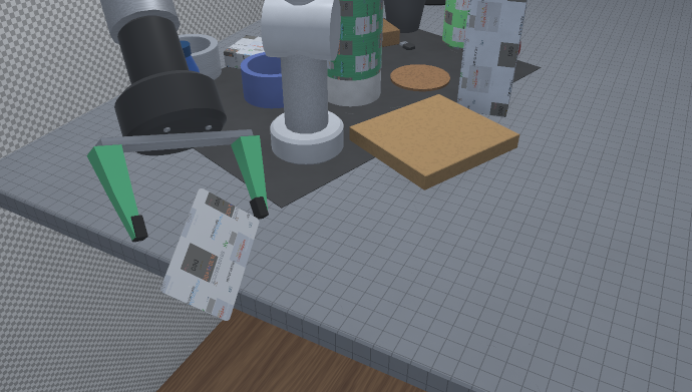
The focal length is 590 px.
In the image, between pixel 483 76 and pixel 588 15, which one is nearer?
pixel 483 76

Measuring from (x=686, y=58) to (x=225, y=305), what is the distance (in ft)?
2.970

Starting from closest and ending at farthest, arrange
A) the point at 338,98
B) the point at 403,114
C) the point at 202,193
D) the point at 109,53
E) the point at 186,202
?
the point at 202,193, the point at 186,202, the point at 403,114, the point at 338,98, the point at 109,53

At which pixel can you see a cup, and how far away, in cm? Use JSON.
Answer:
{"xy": [405, 4], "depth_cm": 104.2}

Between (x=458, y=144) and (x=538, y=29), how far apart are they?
0.497 metres

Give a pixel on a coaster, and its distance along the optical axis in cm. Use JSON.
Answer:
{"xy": [420, 77], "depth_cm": 91.5}

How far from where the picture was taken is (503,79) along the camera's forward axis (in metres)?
0.787

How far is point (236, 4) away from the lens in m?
1.423

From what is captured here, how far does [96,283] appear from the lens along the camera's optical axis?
1.256 metres

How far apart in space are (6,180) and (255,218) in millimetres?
415

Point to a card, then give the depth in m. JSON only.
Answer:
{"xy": [211, 256], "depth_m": 0.419}

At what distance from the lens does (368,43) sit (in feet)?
2.619

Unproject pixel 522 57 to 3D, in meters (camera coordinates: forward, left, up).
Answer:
(0.988, -0.291, 0.229)

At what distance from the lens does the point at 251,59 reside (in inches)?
34.08

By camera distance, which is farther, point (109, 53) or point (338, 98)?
point (109, 53)

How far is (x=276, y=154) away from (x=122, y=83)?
59.7 centimetres

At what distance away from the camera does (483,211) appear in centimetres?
64.6

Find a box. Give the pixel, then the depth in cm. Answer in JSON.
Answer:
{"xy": [432, 139], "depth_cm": 72.8}

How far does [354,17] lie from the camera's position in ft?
2.529

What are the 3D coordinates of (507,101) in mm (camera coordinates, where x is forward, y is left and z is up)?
(803, -218, 127)

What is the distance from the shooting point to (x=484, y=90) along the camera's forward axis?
80.4 cm
